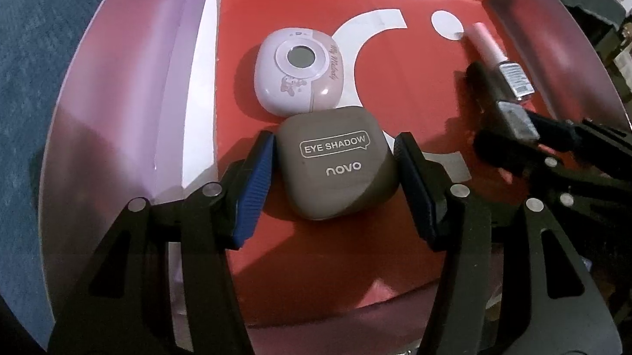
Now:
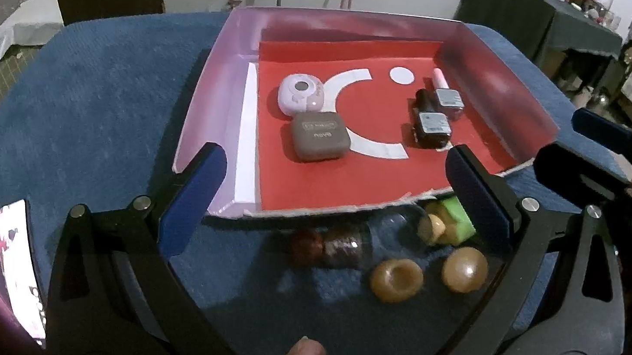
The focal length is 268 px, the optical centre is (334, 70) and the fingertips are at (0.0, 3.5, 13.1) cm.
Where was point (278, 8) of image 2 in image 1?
out of view
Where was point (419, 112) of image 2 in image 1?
[496, 102]
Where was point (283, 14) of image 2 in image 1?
out of view
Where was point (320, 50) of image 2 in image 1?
out of view
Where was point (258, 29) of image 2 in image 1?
out of view
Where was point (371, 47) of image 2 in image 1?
out of view
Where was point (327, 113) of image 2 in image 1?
[347, 111]
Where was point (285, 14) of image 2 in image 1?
out of view
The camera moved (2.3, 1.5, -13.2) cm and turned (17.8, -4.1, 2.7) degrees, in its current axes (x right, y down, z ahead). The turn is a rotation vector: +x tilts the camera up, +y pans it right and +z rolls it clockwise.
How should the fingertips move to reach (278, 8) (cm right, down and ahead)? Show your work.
In image 1: out of view, so can't triangulate
Estimated depth ~ 30.7 cm
Right of the camera ~ -6.6 cm
Down from the camera ~ -7.3 cm
Offset = (right, down, depth) - fingertips = (-6.6, -7.3, 30.7) - (0.0, 3.5, 13.1) = (-6.6, -10.8, 17.6) cm
Is that point where the fingertips would close? no
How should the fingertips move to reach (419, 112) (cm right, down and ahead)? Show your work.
In image 1: (496, 102)
Lens distortion: significant, but it mostly cancels in the depth
Without the rotation = (496, 102) rotated by (-17.8, 4.1, -2.7) degrees = (544, 187)
Disparity in x = 544 - 419 = 125 px
Pixels from centre = 544 - 334 = 210 px
Depth = (focal length * move right - pixels from centre * move ahead) / disparity = (268 * 2.3 - 210 * (-13.2)) / 125 = (616.4 - (-2772)) / 125 = 3388.4 / 125 = 27.1 cm
Right of the camera ~ 9.1 cm
Down from the camera ~ 4.5 cm
Offset = (right, down, depth) - fingertips = (9.1, 4.5, 27.1) - (0.0, 3.5, 13.1) = (9.1, 1.0, 14.0) cm
Is that point where the fingertips would close? no
